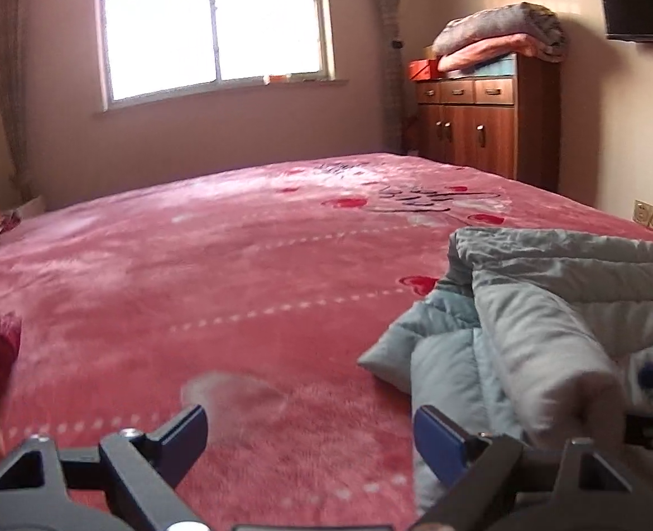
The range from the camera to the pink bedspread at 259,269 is 0.523 m.
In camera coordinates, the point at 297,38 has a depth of 2.506 m.
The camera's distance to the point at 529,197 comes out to 0.778 m.
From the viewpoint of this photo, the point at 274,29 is 2.448 m away.
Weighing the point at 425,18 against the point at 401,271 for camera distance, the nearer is the point at 401,271.
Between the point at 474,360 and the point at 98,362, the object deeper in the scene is the point at 98,362.
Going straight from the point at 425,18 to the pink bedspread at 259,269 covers 2.695 m.
